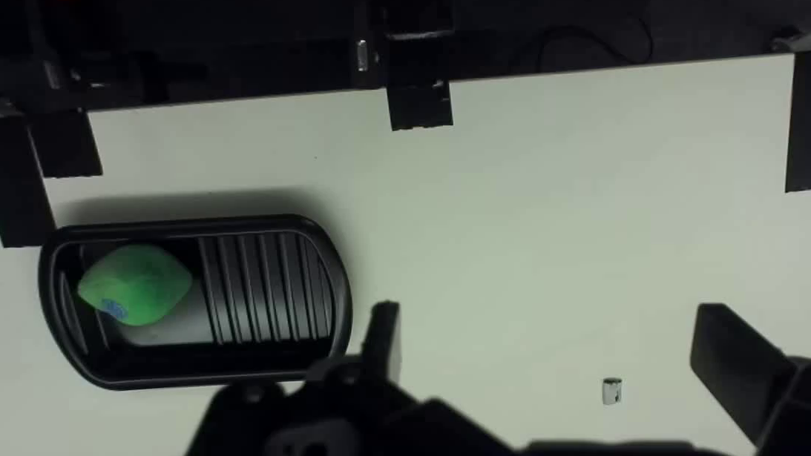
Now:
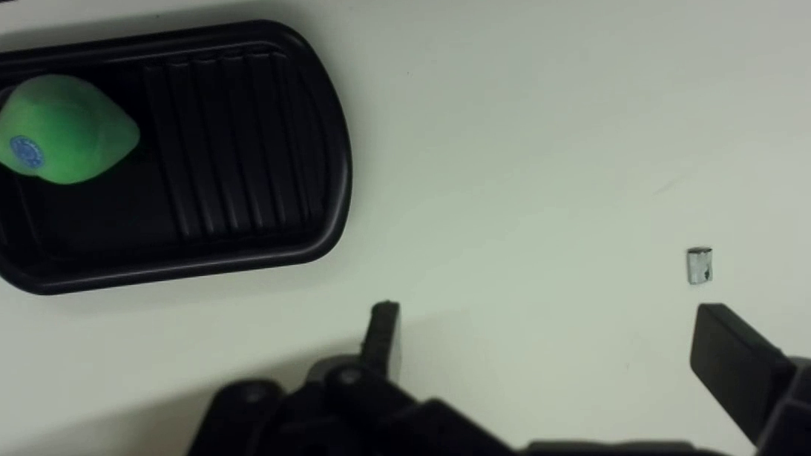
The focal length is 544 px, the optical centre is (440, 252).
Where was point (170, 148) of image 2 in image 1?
[214, 287]
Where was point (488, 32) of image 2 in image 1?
[462, 220]
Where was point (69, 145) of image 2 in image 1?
[146, 306]
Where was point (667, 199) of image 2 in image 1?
[590, 343]
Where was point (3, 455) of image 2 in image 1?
out of view
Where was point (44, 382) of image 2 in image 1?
[105, 441]
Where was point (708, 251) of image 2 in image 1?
[619, 382]
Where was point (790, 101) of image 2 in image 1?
[687, 281]
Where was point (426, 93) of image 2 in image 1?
[412, 258]
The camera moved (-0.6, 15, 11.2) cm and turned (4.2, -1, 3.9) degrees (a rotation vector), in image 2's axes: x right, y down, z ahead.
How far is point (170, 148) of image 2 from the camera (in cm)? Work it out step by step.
In image 1: (214, 287)
Lens distortion: small
With the camera's turn undone = (214, 287) rotated by (-4.2, 1, -3.9) degrees = (227, 342)
Disparity in y = 342 − 148 = 194 px
Pixels from centre = 342 − 252 = 90 px
Depth = (focal length × move down − pixels from centre × move ahead) / disparity = (544 × 15 − 90 × 11.2) / 194 = (8160 − 1008) / 194 = 7152 / 194 = 36.9 cm
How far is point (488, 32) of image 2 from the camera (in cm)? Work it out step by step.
In image 1: (462, 220)
Lens distortion: small
With the camera's turn undone = (462, 220) rotated by (-4.2, 1, -3.9) degrees = (471, 258)
Disparity in y = 258 − 32 = 226 px
Pixels from centre = 258 − 252 = 6 px
Depth = (focal length × move down − pixels from centre × move ahead) / disparity = (544 × 15 − 6 × 11.2) / 226 = (8160 − 67.2) / 226 = 8092.8 / 226 = 35.8 cm
